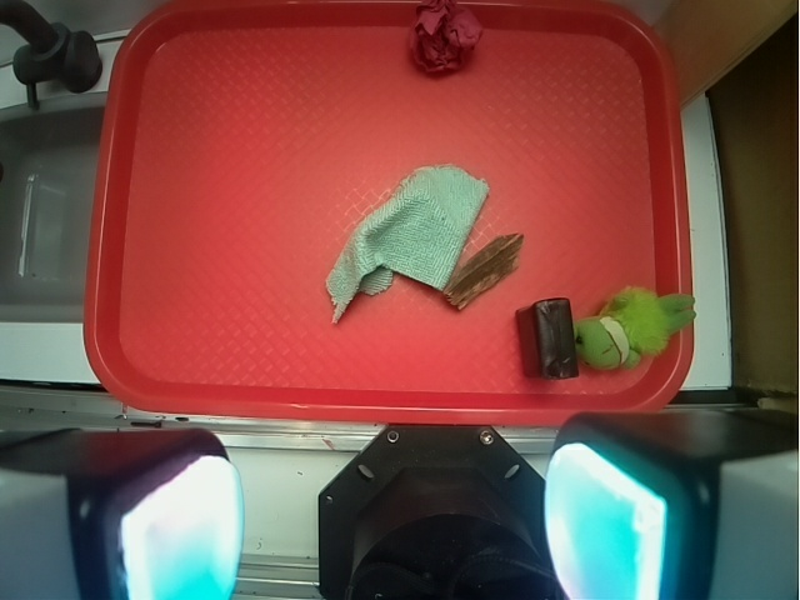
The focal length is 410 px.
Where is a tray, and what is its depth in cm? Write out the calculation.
Location: (224, 151)
Endpoints: (94, 213), (686, 213)
Apparent span = 686 - 94 = 592 px
Real span: about 42.4 cm
Distance = focal length * real span / apparent span = 410 * 42.4 / 592 = 29.4 cm
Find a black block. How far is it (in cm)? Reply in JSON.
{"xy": [549, 336], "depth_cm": 25.4}
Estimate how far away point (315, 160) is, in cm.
30.3
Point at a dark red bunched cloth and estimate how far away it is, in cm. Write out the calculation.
Location: (443, 34)
Endpoints: (413, 37), (479, 37)
Apparent span = 479 - 413 = 66 px
Real span: about 4.8 cm
Distance = focal length * real span / apparent span = 410 * 4.8 / 66 = 29.8 cm
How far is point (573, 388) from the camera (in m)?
0.283
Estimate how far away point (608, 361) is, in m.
0.256
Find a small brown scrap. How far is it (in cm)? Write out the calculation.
Location: (486, 268)
Endpoints: (447, 299), (523, 238)
Apparent span = sqrt((523 - 447)^2 + (299 - 238)^2) = 97 px
Real span: about 6.9 cm
Distance = focal length * real span / apparent span = 410 * 6.9 / 97 = 29.2 cm
